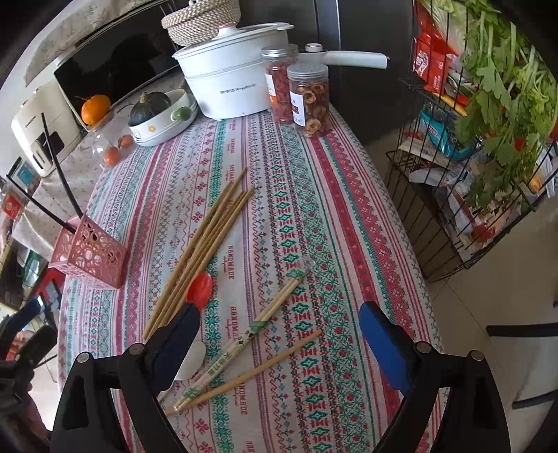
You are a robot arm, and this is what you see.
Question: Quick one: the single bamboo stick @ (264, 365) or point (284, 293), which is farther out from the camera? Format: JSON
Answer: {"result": "point (284, 293)"}

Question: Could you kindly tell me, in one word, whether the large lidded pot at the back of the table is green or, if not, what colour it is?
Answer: White

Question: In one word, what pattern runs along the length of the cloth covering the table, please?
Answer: Stripes

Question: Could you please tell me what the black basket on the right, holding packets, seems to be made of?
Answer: It seems to be made of metal wire.

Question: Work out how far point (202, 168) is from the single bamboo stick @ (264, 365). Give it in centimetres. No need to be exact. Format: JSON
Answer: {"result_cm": 29}

